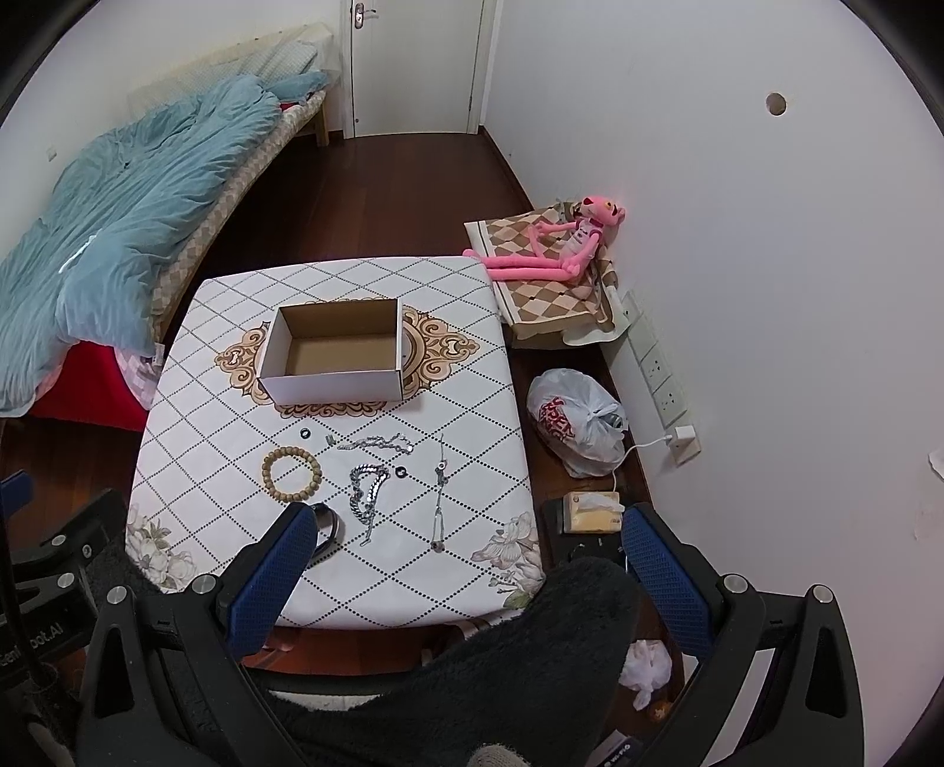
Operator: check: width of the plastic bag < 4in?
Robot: no
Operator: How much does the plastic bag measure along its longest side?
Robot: about 12.3in
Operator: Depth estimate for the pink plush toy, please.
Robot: about 34.0in
